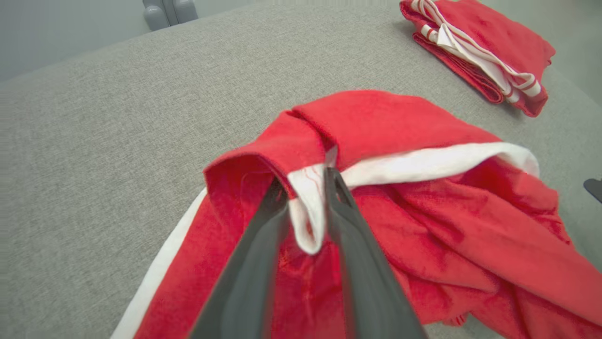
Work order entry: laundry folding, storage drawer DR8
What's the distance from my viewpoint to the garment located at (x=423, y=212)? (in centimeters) 11.3 cm
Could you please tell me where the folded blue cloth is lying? It's red, at the upper right.
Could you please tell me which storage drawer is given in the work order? The storage drawer given is DR8.
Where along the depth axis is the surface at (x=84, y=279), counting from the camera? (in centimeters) 11.5 cm
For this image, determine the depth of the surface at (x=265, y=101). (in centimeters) 18.8 cm
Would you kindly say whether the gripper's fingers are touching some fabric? Yes, the gripper's fingers are on the fabric.
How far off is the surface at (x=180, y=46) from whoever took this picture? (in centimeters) 21.8 cm
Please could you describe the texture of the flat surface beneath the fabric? Fine, speckled grey
